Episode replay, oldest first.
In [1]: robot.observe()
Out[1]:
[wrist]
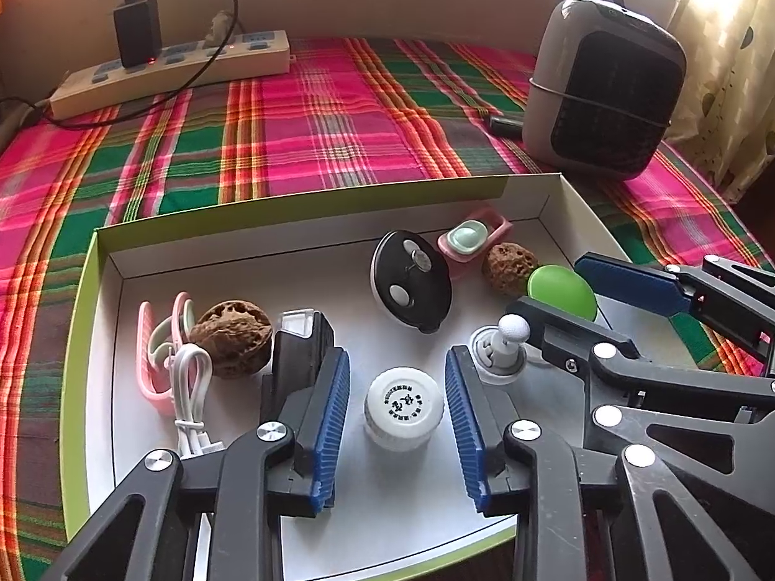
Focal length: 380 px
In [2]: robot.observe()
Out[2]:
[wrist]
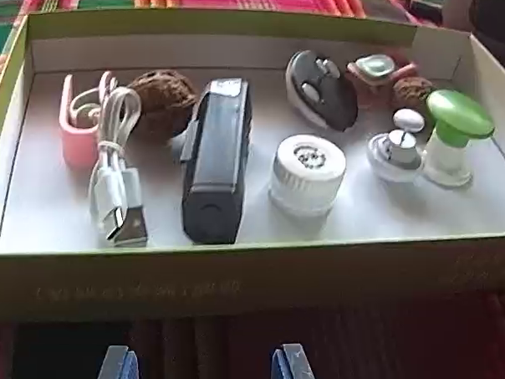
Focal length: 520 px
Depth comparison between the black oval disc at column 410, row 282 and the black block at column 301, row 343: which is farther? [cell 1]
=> the black oval disc
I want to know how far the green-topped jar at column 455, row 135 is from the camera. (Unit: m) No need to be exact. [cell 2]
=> 0.20 m
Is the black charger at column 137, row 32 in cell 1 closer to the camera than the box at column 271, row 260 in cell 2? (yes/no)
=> no
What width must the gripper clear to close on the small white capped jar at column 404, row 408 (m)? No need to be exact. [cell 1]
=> 0.03 m
